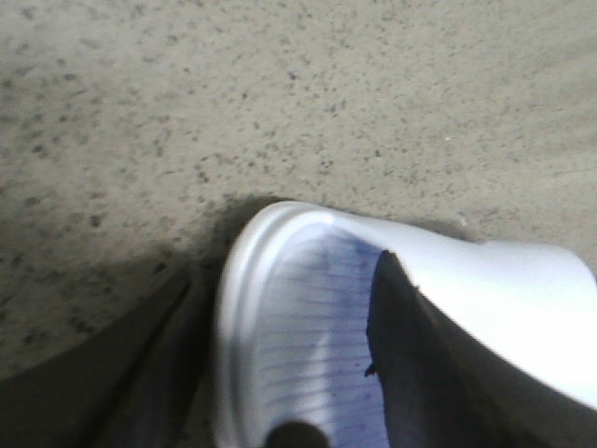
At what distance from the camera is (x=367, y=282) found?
0.465 ft

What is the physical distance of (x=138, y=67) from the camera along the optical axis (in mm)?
126

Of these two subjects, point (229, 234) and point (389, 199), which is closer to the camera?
point (229, 234)

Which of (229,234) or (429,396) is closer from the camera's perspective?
(429,396)

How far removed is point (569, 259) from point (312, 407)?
0.114 m

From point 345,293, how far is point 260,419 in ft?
0.139

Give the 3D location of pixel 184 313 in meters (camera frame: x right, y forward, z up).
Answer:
(-0.024, 0.096, -0.023)

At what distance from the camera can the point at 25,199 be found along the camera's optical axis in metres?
0.106

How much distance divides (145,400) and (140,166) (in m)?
0.065

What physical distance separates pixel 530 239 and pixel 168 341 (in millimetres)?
235

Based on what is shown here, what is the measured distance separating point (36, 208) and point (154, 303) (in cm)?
3.8

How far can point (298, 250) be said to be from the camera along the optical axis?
130 millimetres

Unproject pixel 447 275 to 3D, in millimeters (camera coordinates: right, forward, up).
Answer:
(46, 142, -22)

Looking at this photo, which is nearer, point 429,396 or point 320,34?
point 429,396

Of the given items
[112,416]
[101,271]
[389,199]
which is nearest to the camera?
[112,416]

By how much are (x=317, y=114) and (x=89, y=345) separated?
0.113m

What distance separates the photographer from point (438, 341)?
87mm

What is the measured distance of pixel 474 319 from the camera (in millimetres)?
144

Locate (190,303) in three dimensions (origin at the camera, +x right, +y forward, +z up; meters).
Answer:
(-0.024, 0.100, -0.022)

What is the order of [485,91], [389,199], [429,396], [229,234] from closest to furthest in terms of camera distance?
1. [429,396]
2. [229,234]
3. [389,199]
4. [485,91]

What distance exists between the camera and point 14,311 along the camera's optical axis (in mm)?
101

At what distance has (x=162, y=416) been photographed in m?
0.086

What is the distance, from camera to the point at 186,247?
0.129 meters
